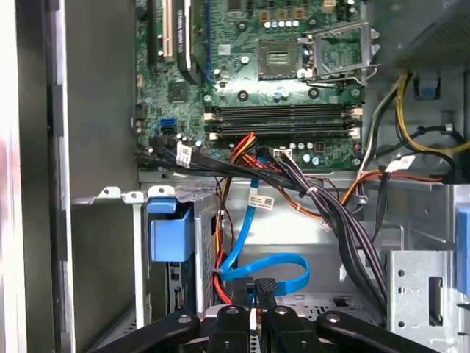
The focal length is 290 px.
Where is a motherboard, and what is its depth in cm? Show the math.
Position in the image: (275, 69)
Edge pixels: (137, 81), (362, 86)
Size in pixels = √((362 - 137)² + (86 - 81)²) = 225 px
Real size ≈ 24.2 cm
Depth = focal length · real size / size in pixels = 290 · 24.2 / 225 = 31.2 cm
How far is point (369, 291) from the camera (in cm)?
19.8
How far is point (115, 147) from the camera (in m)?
0.273
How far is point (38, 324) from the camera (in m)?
0.174
